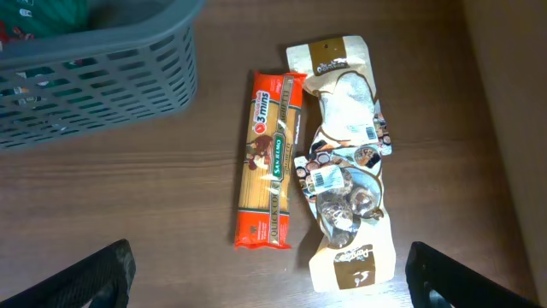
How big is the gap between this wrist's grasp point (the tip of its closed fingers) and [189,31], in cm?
26.4

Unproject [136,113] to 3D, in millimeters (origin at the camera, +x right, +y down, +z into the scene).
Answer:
(-201, -60, 413)

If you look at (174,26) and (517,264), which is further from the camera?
(517,264)

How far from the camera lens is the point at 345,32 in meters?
0.55

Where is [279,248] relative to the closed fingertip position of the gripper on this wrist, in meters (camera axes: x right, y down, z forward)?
(0.013, 0.111, 0.331)

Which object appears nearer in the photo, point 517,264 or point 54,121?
point 54,121

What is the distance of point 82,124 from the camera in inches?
15.71

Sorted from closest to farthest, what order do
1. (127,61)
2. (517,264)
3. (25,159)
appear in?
(127,61) < (25,159) < (517,264)

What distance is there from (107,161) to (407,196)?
52.2 centimetres

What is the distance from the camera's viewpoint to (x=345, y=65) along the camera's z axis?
20.22 inches

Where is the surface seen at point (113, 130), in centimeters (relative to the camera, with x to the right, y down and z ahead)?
(-26.5, -3.9, 46.3)

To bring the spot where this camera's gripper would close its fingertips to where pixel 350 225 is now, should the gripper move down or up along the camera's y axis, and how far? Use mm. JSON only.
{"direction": "down", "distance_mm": 81}

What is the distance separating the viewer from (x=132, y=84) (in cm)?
30.6

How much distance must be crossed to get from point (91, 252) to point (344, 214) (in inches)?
15.80

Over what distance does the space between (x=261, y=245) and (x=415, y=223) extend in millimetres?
283

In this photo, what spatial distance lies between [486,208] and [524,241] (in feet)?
0.29

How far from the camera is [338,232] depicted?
0.44m

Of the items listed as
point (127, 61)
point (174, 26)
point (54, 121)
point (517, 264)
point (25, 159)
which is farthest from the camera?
point (517, 264)

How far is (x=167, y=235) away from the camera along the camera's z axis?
44.1cm

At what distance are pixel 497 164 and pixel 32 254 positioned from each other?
32.27 inches

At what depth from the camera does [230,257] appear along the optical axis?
0.45m

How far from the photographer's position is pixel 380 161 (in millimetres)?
484

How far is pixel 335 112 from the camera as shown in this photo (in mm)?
484

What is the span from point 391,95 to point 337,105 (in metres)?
0.13

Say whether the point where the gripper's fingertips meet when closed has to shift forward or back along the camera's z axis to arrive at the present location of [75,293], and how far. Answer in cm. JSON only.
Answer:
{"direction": "back", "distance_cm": 2.7}

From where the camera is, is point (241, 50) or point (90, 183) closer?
point (90, 183)

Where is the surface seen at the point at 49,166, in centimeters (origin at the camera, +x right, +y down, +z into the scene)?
(-35.6, 2.1, 44.0)
